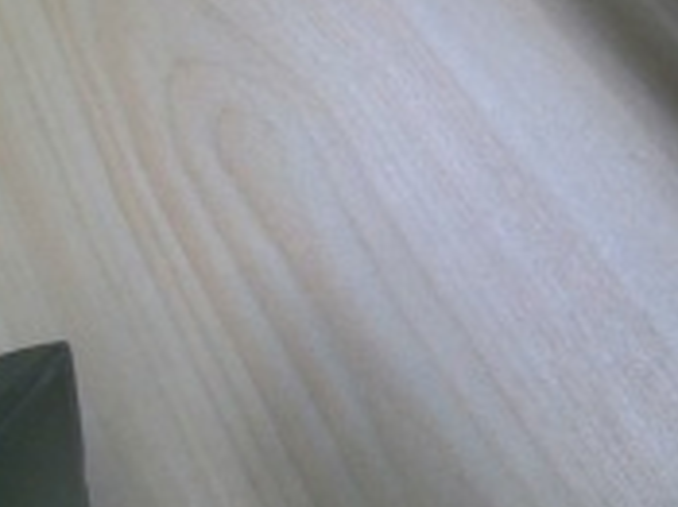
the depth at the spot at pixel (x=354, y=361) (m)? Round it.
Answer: 0.12 m
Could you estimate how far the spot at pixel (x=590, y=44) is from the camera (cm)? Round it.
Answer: 13 cm
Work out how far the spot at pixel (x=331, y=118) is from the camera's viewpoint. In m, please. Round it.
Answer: 0.14 m
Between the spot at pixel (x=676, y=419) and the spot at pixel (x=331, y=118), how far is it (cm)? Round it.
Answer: 7 cm
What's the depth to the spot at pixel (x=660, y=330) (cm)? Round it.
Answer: 11 cm
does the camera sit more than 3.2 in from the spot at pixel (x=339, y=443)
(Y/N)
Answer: Y
